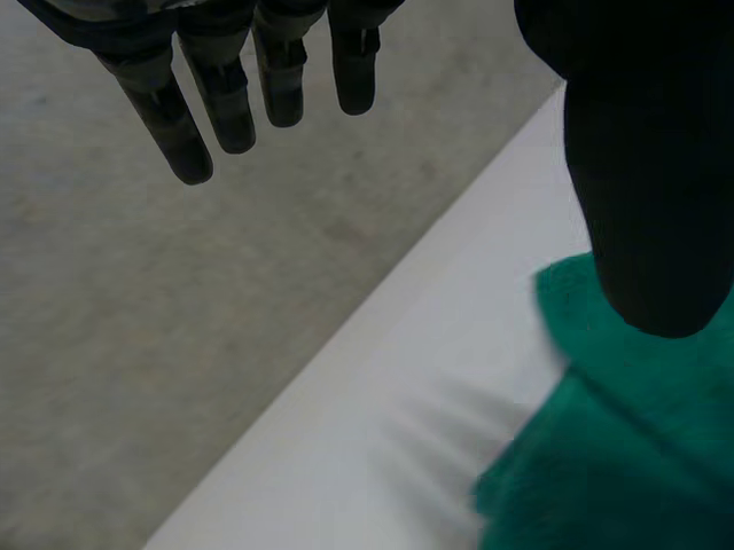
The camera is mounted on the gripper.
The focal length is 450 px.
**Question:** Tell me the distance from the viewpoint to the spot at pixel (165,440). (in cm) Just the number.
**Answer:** 61.4

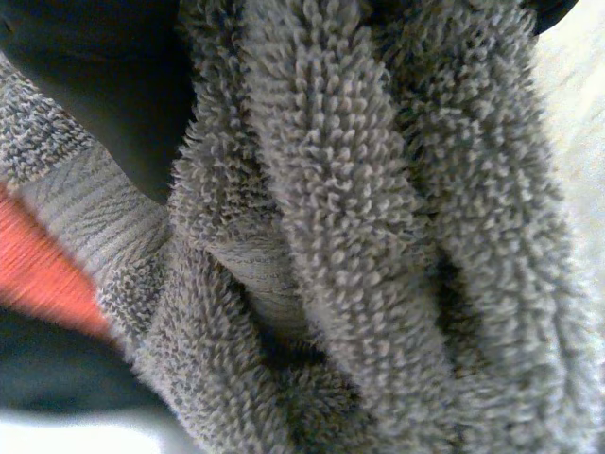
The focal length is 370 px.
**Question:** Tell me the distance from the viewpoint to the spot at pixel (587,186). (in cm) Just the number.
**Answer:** 71.5

